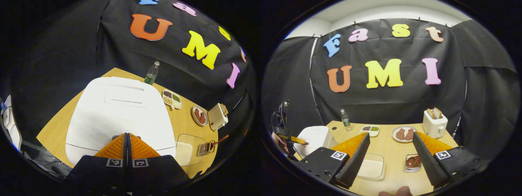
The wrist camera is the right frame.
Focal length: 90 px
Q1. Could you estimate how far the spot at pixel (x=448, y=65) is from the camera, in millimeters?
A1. 750 millimeters

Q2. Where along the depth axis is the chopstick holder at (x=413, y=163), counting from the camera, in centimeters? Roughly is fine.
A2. 27 centimeters

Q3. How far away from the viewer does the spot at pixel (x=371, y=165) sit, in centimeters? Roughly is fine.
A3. 32 centimeters

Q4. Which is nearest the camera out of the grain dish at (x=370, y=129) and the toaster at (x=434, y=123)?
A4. the toaster

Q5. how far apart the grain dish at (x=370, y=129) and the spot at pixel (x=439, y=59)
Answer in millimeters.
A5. 1032 millimeters

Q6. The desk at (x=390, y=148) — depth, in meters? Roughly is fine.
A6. 0.48 meters

